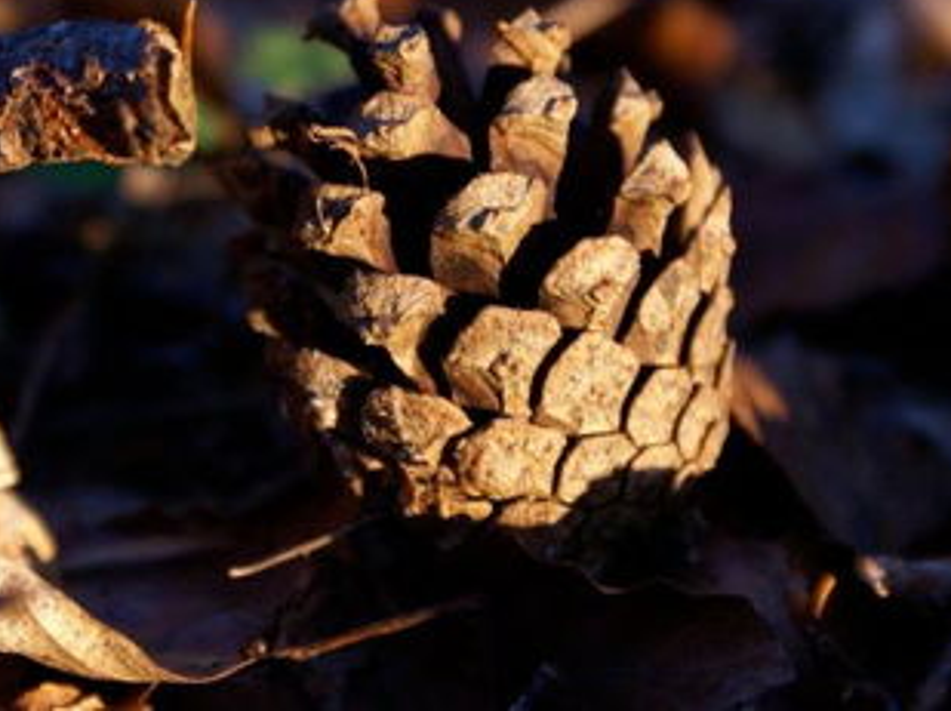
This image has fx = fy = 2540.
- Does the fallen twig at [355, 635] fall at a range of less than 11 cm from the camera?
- no
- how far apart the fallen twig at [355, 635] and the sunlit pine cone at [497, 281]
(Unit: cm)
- 3 cm
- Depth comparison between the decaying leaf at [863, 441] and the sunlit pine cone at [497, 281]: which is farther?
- the decaying leaf
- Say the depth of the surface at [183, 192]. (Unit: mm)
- 306 mm
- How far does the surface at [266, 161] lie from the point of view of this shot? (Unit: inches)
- 9 in
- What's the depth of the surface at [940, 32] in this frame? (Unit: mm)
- 368 mm
